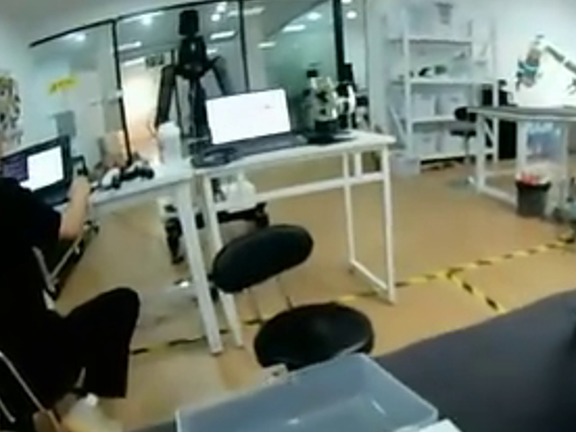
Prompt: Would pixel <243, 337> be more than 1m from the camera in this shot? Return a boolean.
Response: true

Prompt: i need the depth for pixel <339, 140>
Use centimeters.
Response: I'd say 178.3cm.

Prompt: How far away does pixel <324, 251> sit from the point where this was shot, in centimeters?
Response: Looks like 267.5cm.

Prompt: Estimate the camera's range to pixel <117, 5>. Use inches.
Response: 193.2in.

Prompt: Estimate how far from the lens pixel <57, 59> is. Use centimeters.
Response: I'd estimate 487.5cm.

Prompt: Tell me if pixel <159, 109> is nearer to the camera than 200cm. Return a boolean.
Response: false

